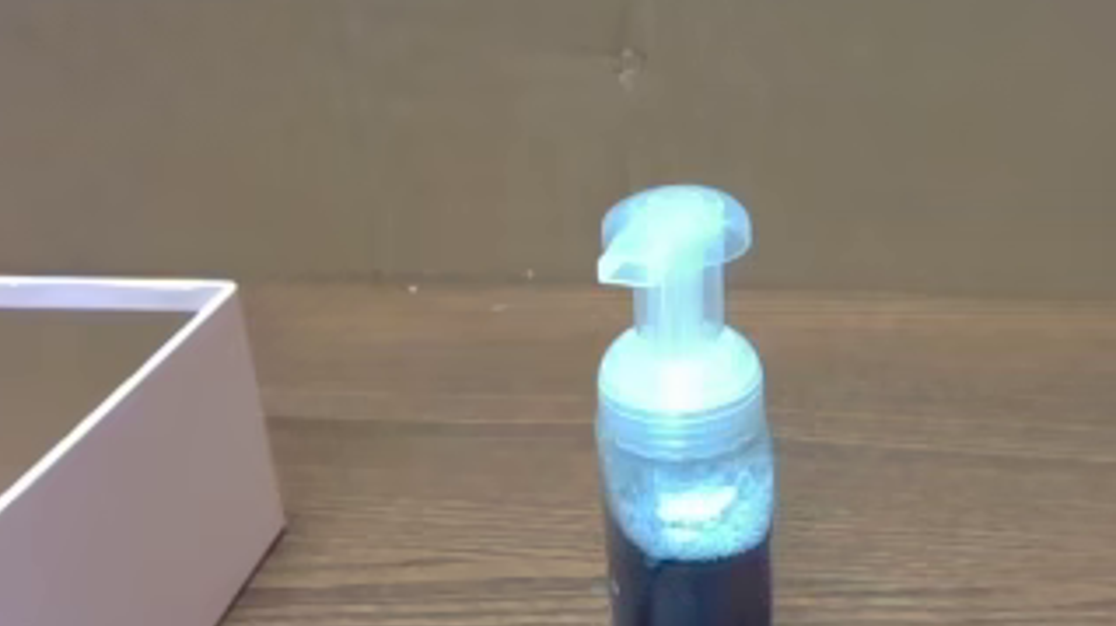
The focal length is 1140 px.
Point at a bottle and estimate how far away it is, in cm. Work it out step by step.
Pixel: (687, 568)
Endpoints: (608, 514), (776, 502)
Span in pixels = sqrt((776 - 608)^2 + (514 - 502)^2) = 168 px
Physical span: about 4.0 cm
Depth = focal length * physical span / span in pixels = 1140 * 4.0 / 168 = 27.1 cm
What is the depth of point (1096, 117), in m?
0.568
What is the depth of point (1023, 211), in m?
0.595
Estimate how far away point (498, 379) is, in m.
0.552
